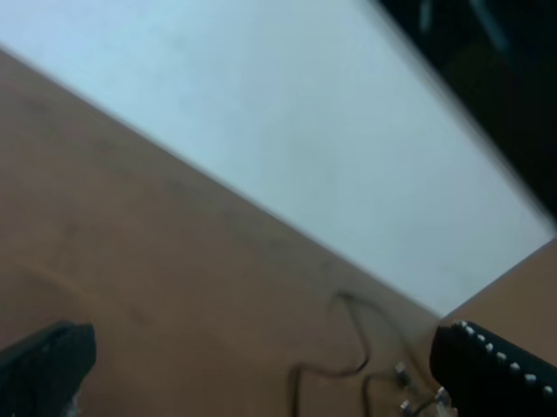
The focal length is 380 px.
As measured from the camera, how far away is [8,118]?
0.379 m

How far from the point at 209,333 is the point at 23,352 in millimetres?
313

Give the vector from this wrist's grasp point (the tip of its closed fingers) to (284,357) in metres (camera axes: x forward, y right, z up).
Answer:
(0.332, 0.011, -0.135)

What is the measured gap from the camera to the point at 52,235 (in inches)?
12.39

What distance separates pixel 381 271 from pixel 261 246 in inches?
16.41

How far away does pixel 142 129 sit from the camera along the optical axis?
562mm

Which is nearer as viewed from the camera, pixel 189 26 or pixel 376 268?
pixel 189 26

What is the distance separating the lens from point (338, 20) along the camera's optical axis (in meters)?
0.547

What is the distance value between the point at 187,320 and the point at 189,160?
1.038 ft

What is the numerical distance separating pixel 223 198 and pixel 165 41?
24.6 centimetres

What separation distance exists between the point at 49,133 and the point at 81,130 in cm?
5.6

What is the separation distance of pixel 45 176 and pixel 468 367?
0.390 m

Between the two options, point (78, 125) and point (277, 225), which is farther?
point (277, 225)

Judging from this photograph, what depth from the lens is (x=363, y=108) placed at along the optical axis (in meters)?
0.635

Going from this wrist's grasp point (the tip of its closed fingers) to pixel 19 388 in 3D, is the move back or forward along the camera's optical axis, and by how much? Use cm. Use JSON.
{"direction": "back", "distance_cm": 3.1}

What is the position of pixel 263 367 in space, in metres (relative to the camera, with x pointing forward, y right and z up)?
(0.390, -0.015, -0.166)

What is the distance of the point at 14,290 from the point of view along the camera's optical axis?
25.7 cm

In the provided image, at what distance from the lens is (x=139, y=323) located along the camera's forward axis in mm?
315

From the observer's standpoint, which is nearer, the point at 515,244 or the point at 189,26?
the point at 189,26

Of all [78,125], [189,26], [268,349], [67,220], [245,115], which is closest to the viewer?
[67,220]

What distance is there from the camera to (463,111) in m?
0.698

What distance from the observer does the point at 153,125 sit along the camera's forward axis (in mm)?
562

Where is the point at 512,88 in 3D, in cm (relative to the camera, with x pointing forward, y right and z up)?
(70.8, 43.3, 22.3)

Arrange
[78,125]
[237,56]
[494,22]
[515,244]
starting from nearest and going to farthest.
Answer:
1. [78,125]
2. [237,56]
3. [494,22]
4. [515,244]

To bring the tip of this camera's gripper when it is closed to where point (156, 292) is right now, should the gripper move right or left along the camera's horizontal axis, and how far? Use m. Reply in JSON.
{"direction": "left", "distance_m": 0.112}

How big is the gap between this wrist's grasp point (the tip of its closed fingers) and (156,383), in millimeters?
234

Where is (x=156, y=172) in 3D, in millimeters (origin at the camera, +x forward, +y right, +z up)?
(519, -171, 51)
